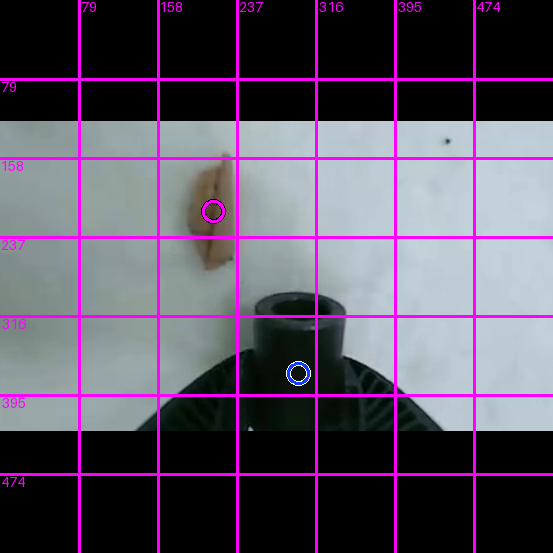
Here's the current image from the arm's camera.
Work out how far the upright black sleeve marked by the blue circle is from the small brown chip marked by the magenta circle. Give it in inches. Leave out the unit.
1.4
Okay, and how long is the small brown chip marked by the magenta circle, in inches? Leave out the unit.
0.8
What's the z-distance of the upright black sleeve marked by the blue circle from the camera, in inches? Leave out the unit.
4.3
